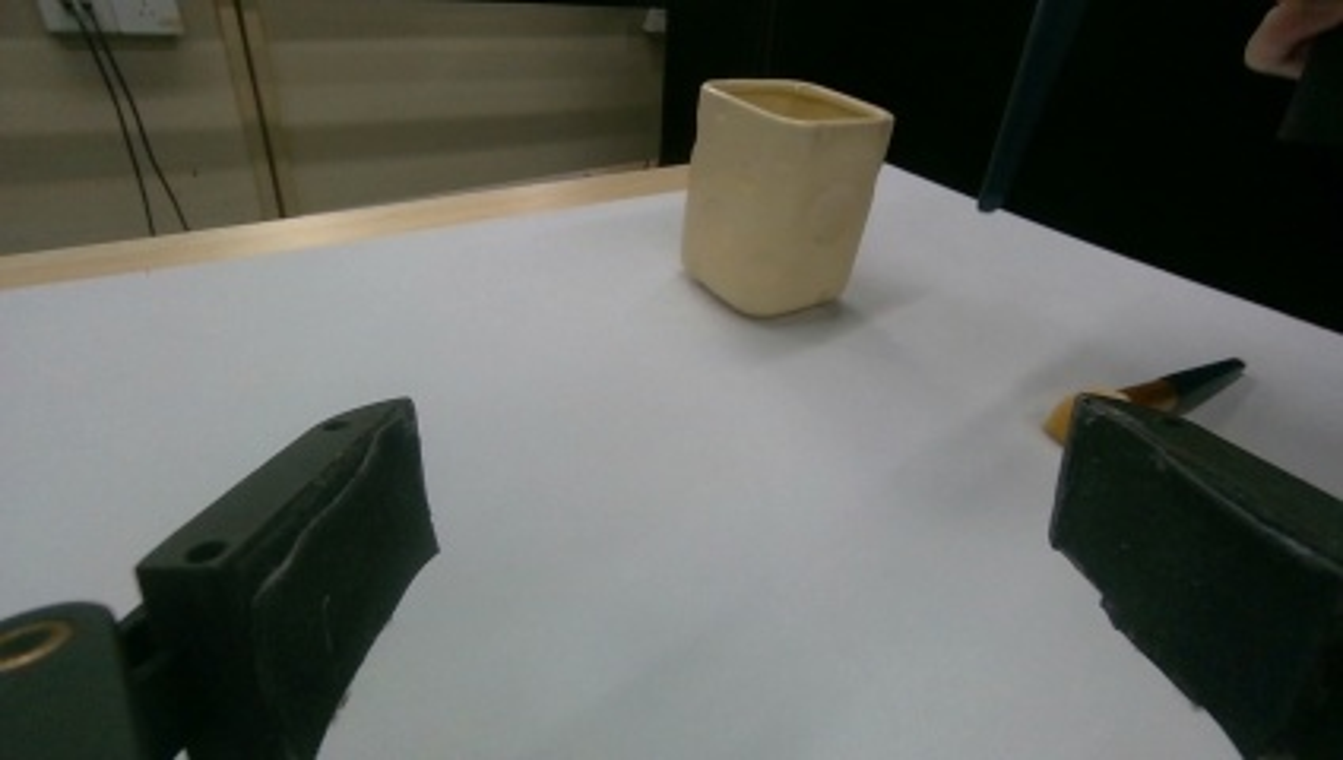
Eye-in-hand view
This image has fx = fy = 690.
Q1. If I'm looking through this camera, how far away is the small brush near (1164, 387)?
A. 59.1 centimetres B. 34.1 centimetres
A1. B

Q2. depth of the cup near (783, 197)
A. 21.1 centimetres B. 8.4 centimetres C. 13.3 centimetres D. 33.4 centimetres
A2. D

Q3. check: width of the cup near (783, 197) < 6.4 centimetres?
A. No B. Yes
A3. A

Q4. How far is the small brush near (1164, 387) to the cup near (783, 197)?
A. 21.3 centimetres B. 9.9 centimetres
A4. A

